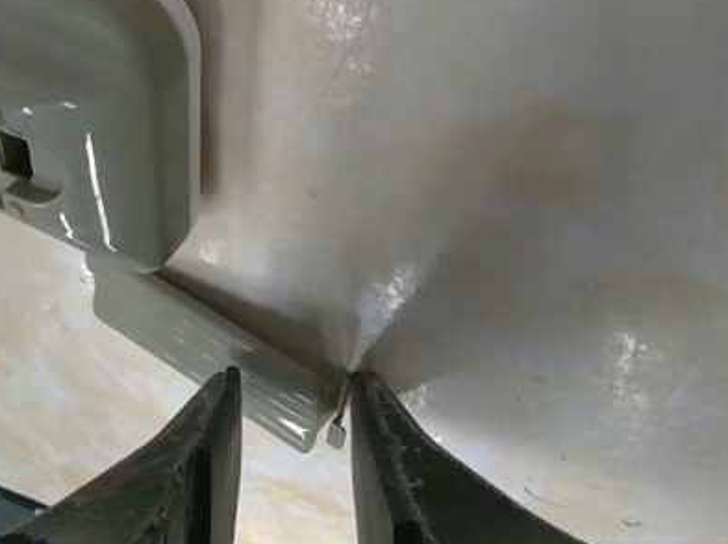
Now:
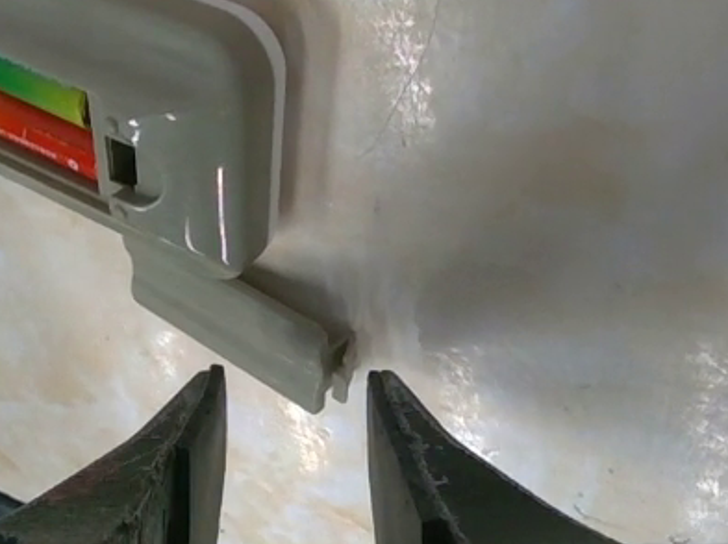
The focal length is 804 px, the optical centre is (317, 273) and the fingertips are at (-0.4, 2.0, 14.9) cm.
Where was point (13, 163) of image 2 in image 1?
out of view
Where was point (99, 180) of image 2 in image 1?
out of view
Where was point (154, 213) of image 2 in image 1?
[56, 210]
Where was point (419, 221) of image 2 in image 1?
[361, 208]
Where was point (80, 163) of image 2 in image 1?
out of view
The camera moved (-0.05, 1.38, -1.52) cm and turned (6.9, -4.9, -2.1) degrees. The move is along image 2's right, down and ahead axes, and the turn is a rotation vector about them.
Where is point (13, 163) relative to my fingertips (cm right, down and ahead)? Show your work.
In image 1: out of view, so can't triangulate
Depth: about 15.1 cm
Right of the camera = (x - centre x) * depth / focal length = (13 - 317) * 15.1 / 804 = -5.7 cm
Down from the camera = (y - centre y) * depth / focal length = (163 - 273) * 15.1 / 804 = -2.1 cm
Offset = (right, down, depth) - fingertips = (-5.7, -2.1, 15.1) - (-0.4, 2.0, 14.9) = (-5.3, -4.1, 0.2) cm
Between the fingers? no
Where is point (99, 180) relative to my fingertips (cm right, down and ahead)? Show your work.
In image 1: out of view, so can't triangulate
Depth: about 14.1 cm
Right of the camera = (x - centre x) * depth / focal length = (99 - 317) * 14.1 / 804 = -3.8 cm
Down from the camera = (y - centre y) * depth / focal length = (180 - 273) * 14.1 / 804 = -1.6 cm
Offset = (right, down, depth) - fingertips = (-3.8, -1.6, 14.1) - (-0.4, 2.0, 14.9) = (-3.4, -3.6, -0.8) cm
Between the fingers? no
